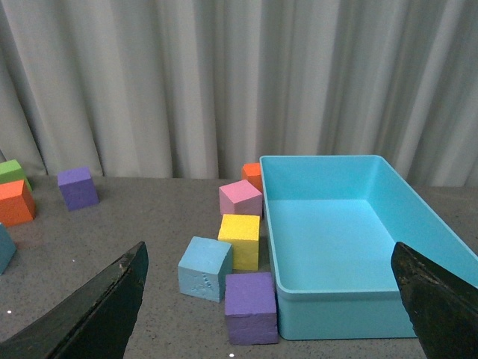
Q: How far should the hand move laterally to line up with the marked blue cube at (205, 267) (centimetres)?
A: 5 centimetres left
Q: Estimate how much forward motion is left before the fingertips come level with the marked blue cube at (205, 267). In centimetres, please.
A: 21 centimetres
Q: Vertically, in the gripper's view, how far is the marked blue cube at (205, 267) from the jaws' center line (centimetres)?
A: 22 centimetres down
